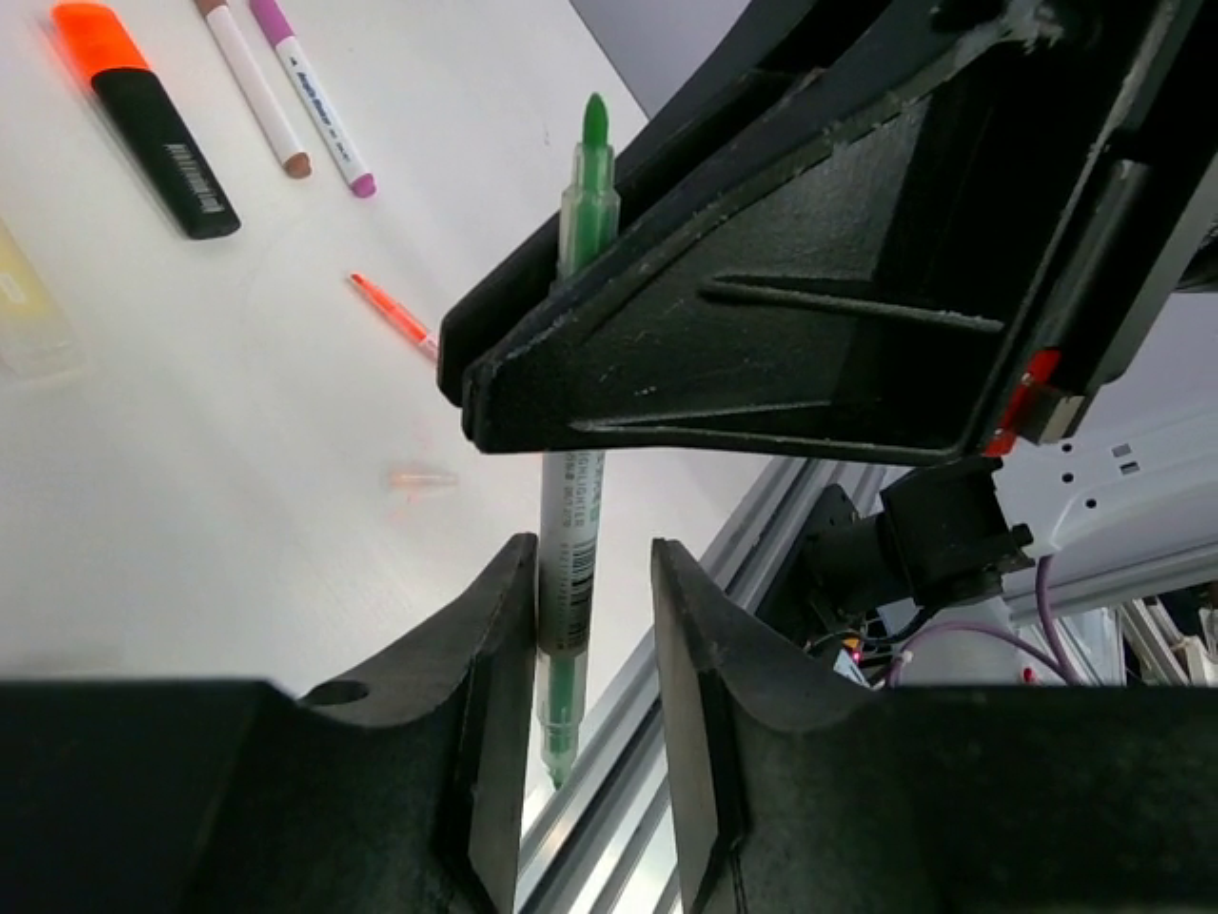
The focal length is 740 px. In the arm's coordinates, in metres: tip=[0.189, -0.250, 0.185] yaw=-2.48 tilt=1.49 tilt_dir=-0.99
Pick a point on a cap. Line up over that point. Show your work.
Cap: pixel (99, 42)
Where the gripper would land: (602, 560)
Error right in the picture ≈ -0.143 m
Error up in the picture ≈ 0.247 m
Picture right, in the arm's axes = (cos(yaw), sin(yaw)) = (cos(-2.48), sin(-2.48)) = (-0.789, -0.614)
Picture up, in the arm's axes = (-sin(yaw), cos(yaw)) = (0.614, -0.789)
Move = error right · picture right + error up · picture up = -0.143 · (-0.789, -0.614) + 0.247 · (0.614, -0.789) = (0.264, -0.107) m
Target = tip + move = (0.189, -0.250) + (0.264, -0.107) = (0.453, -0.357) m
Distance to move = √(0.264² + (-0.107)²) = 0.285 m
Lined up to begin with (within 0.02 m)? 0.285 ≥ 0.02, so no
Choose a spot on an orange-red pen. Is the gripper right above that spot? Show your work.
Orange-red pen: pixel (391, 309)
Where the gripper would land: (602, 560)
Error right in the picture ≈ 0.005 m, after correcting for the viewing angle (in raw pixels, the point is left of the landing spot)
Error up in the picture ≈ 0.202 m
Picture right, in the arm's axes = (cos(yaw), sin(yaw)) = (cos(-2.48), sin(-2.48)) = (-0.789, -0.614)
Picture up, in the arm's axes = (-sin(yaw), cos(yaw)) = (0.614, -0.789)
Move = error right · picture right + error up · picture up = 0.005 · (-0.789, -0.614) + 0.202 · (0.614, -0.789) = (0.120, -0.162) m
Target = tip + move = (0.189, -0.250) + (0.120, -0.162) = (0.309, -0.412) m
Distance to move = √(0.120² + (-0.162)²) = 0.202 m
Lined up (within 0.02 m)? 0.202 ≥ 0.02, so no
